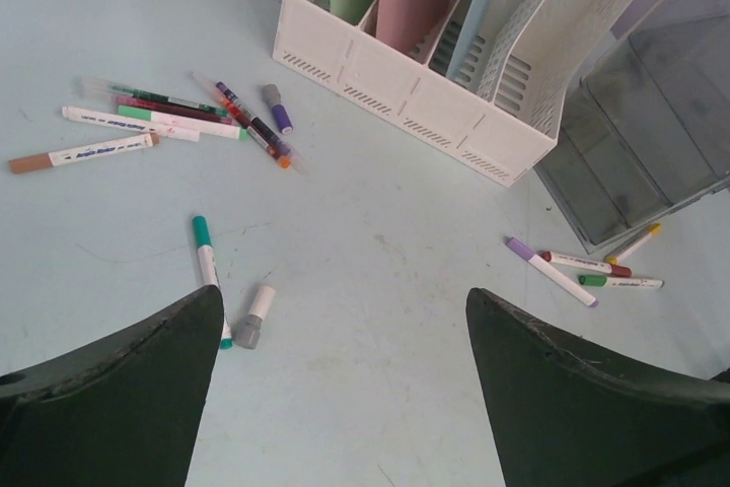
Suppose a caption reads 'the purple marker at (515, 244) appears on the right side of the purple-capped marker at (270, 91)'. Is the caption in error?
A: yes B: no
B
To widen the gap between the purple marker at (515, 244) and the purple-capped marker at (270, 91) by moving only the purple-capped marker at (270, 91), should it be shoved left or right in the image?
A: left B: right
A
